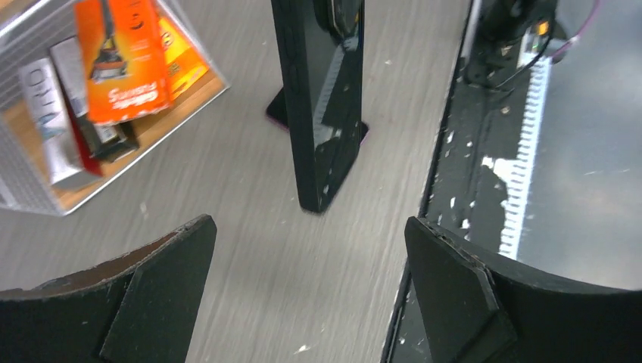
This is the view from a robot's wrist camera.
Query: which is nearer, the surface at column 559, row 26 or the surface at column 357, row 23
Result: the surface at column 357, row 23
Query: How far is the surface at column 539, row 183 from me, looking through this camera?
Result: about 451 millimetres
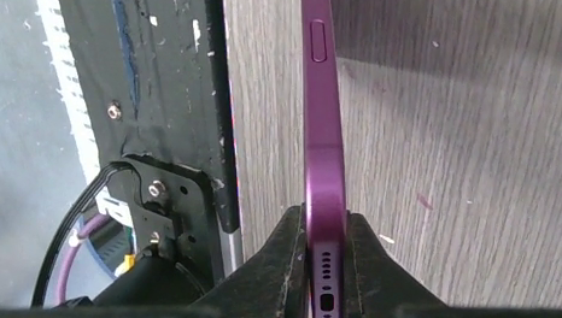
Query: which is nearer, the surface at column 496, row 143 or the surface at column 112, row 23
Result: the surface at column 496, row 143
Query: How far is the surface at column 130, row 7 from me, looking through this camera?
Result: about 293 millimetres
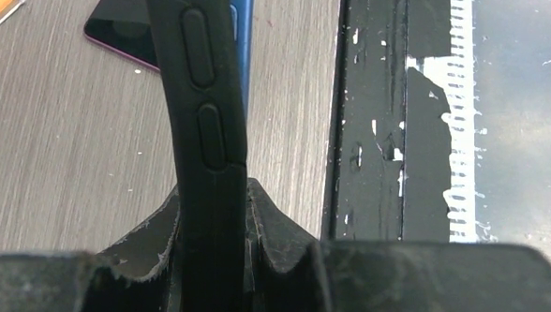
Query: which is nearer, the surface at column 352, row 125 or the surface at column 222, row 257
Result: the surface at column 222, row 257
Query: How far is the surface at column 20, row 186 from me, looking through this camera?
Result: about 342 millimetres
